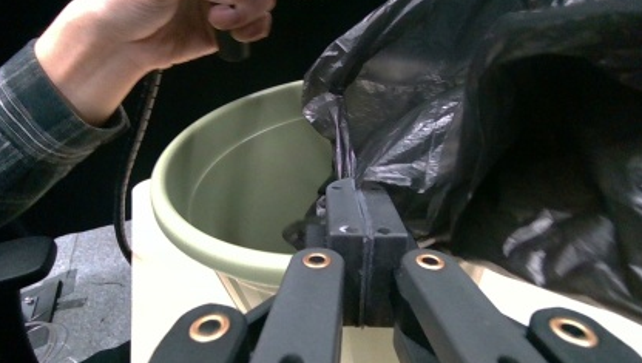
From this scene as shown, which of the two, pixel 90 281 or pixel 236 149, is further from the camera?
pixel 90 281

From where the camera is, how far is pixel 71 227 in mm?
1240

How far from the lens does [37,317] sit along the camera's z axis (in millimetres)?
1155

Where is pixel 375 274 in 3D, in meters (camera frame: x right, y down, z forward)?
(0.013, 0.022, 0.080)

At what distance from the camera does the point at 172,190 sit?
0.609ft

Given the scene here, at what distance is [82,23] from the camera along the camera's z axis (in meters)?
0.197

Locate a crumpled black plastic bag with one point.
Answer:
[493, 111]

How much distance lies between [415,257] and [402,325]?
0.015 metres

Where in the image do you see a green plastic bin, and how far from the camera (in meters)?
[226,198], 0.254 meters

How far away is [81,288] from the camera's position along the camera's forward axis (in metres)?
1.255

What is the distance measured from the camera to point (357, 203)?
0.304ft

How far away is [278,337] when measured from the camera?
5.0cm

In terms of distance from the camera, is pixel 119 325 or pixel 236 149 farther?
pixel 119 325

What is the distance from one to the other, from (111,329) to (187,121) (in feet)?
2.422

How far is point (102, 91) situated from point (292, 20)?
1044 mm

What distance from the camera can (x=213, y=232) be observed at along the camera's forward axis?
0.769ft

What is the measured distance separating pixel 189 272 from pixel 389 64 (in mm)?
343

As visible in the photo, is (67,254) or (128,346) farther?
(67,254)

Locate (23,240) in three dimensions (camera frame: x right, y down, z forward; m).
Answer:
(-0.399, 0.079, 0.445)
